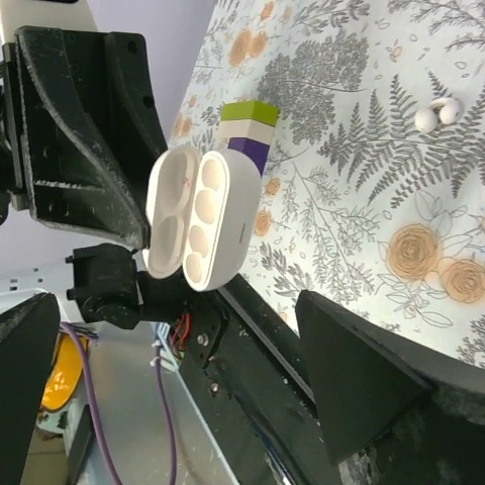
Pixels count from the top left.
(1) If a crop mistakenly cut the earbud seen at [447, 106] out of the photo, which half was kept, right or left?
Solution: Left
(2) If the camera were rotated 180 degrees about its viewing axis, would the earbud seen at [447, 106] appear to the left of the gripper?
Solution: Yes
